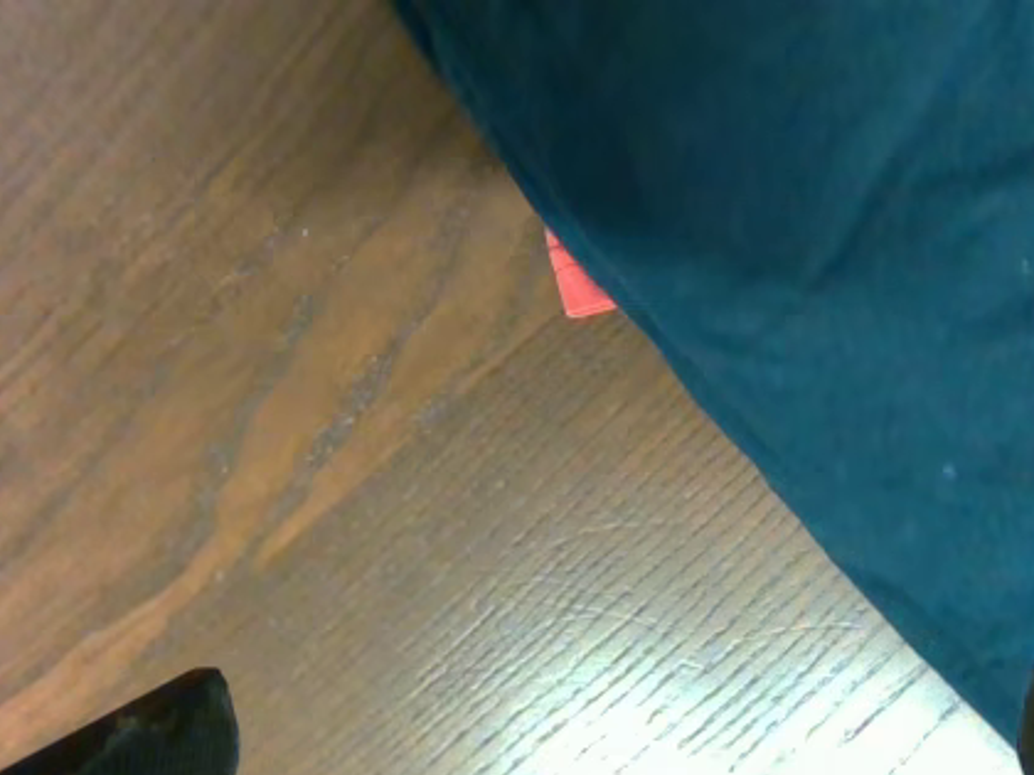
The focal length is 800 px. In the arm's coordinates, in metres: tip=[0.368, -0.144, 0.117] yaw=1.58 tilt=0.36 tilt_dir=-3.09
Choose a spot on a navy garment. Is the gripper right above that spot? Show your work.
Navy garment: at (998, 234)
Spot straight below the gripper: (629, 534)
Offset right in the image ≈ 0.093 m
Offset up in the image ≈ 0.080 m
Image right, in the arm's axes = (cos(yaw), sin(yaw)) = (cos(1.58), sin(1.58)) = (-0.009, 1.000)
Image up, in the arm's axes = (-sin(yaw), cos(yaw)) = (-1.000, -0.009)
Move = offset right * image right + offset up * image up = 0.093 * (-0.009, 1.000) + 0.080 * (-1.000, -0.009) = (-0.081, 0.092) m
Target = tip + move = (0.368, -0.144) + (-0.081, 0.092) = (0.287, -0.052) m
Distance to move = sqrt((-0.081)^2 + 0.092^2) = 0.123 m
Lined up (within 0.02 m)? 0.123 >= 0.02, so no
